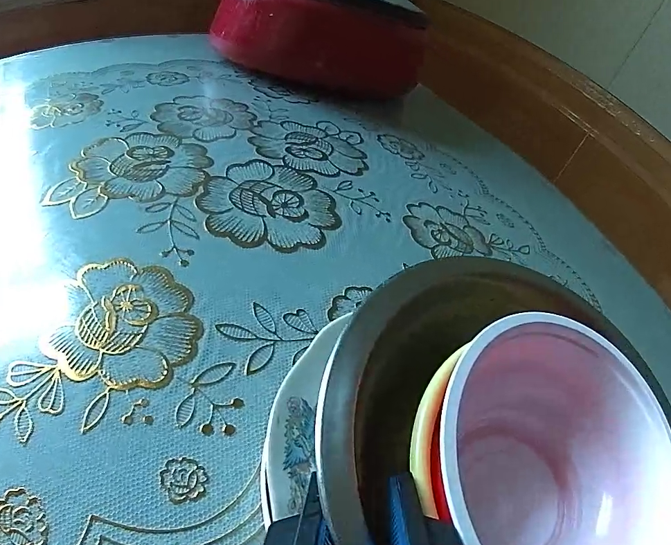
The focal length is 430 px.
Seen from the camera, the point at (x=566, y=95) lies at a depth of 112.2 centimeters.
When the point at (x=226, y=244) and the point at (x=384, y=64) are compared by distance to the camera, the closer is the point at (x=226, y=244).
Between the point at (x=12, y=336) and the point at (x=370, y=42), the one that comes first in depth is the point at (x=12, y=336).
Out of the point at (x=485, y=69) and the point at (x=541, y=322), the one further from the camera is the point at (x=485, y=69).
